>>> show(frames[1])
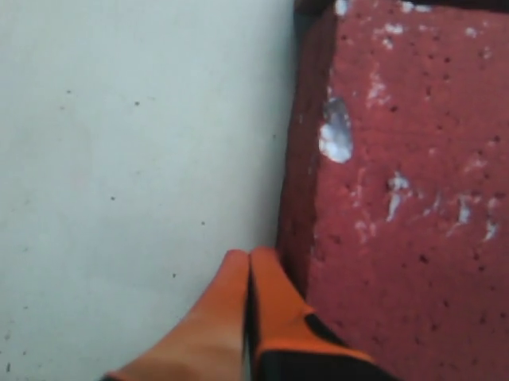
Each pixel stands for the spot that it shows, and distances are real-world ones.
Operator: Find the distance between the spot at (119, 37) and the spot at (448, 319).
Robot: 13.1cm
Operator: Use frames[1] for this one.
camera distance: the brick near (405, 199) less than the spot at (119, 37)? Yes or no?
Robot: yes
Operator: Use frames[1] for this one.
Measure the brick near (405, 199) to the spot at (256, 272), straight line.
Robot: Estimated: 4.3cm.
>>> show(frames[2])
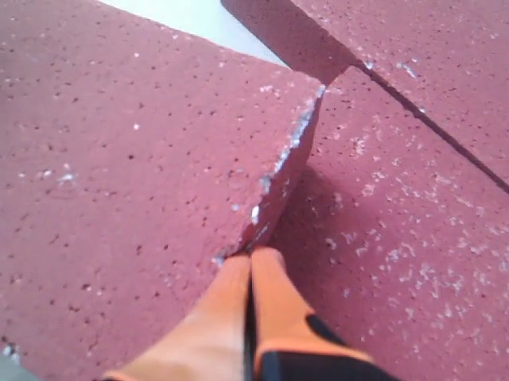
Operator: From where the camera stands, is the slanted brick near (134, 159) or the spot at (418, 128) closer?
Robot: The slanted brick near (134, 159), it seems.
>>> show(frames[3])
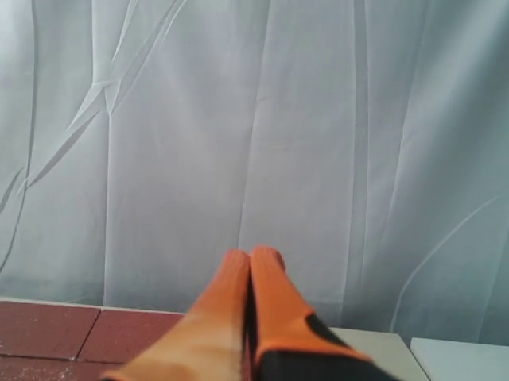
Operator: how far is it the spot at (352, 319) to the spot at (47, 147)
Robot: roughly 65.0cm
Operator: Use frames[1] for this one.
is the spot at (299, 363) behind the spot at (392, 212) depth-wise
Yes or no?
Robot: no
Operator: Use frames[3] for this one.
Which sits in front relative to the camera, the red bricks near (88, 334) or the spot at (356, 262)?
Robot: It's the red bricks near (88, 334).
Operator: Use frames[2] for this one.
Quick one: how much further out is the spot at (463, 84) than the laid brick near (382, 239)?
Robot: About 3.4cm.
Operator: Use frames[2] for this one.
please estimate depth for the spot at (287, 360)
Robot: Close to 6.4cm.
